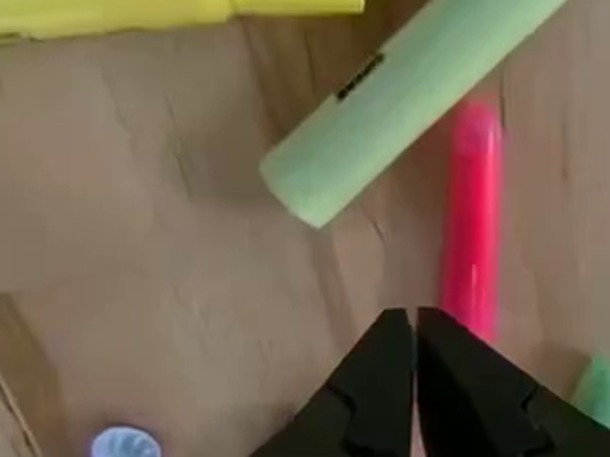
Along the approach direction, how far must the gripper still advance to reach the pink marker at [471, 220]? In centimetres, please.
3.1 cm.
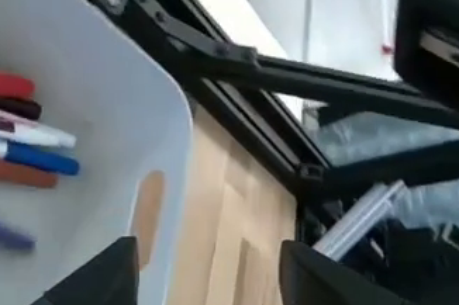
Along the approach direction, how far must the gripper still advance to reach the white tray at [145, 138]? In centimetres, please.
16.1 cm.
